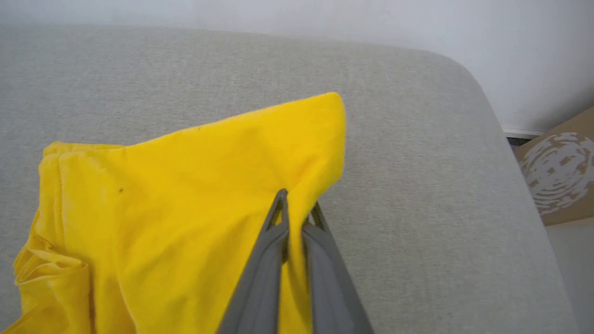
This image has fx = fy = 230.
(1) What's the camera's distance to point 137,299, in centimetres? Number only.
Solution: 13
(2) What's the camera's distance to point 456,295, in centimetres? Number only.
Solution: 18
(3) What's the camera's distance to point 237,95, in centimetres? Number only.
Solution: 25
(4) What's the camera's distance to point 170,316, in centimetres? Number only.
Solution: 13
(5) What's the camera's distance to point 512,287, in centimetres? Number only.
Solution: 19
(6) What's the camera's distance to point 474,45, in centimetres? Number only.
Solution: 43
